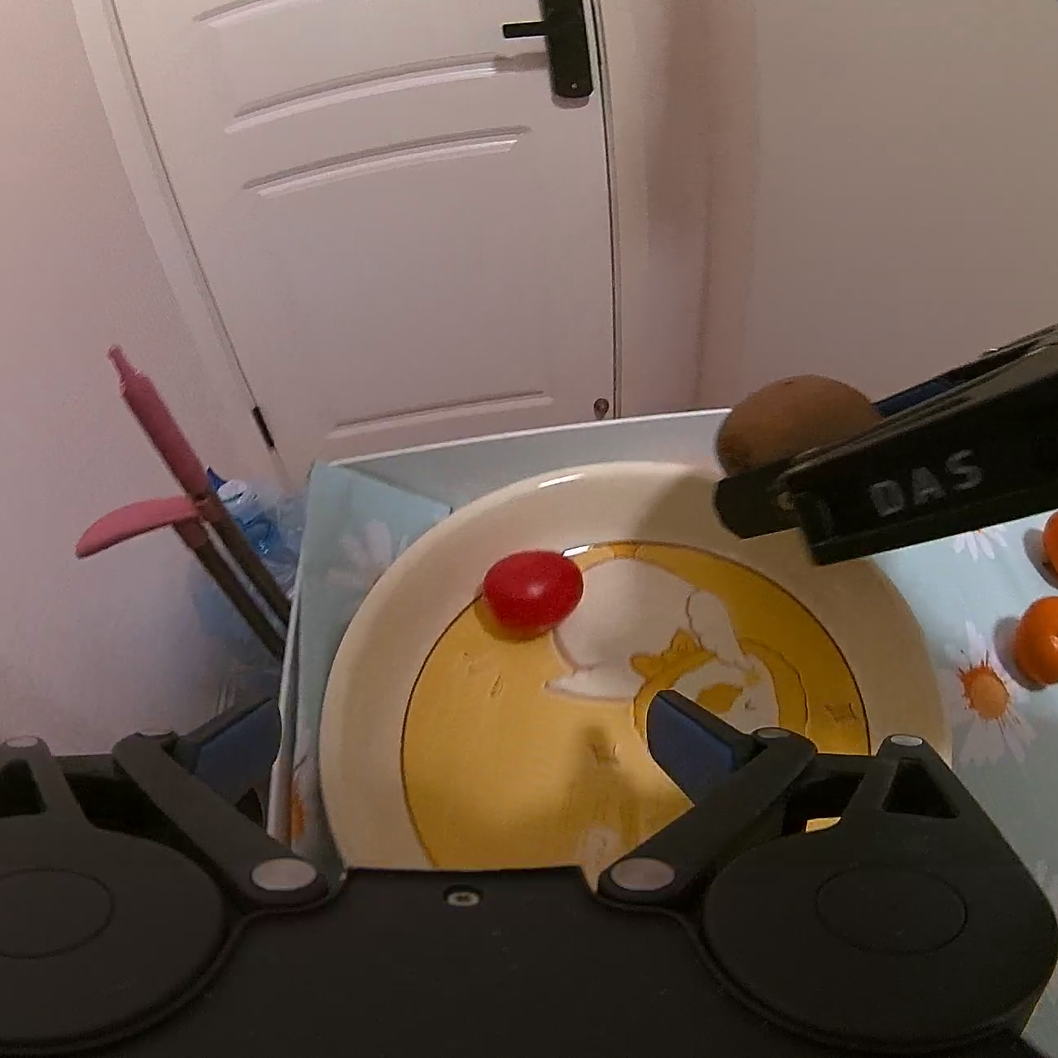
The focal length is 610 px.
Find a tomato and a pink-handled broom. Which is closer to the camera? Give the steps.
Tomato: at (533, 591), depth ≈ 21.1 cm
Pink-handled broom: at (166, 431), depth ≈ 34.1 cm
Comparison: 21.1 < 34.1
Answer: tomato
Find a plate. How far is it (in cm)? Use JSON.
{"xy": [373, 619], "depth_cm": 20.6}
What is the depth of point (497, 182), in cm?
90.6
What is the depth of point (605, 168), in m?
0.882
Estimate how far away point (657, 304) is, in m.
1.101
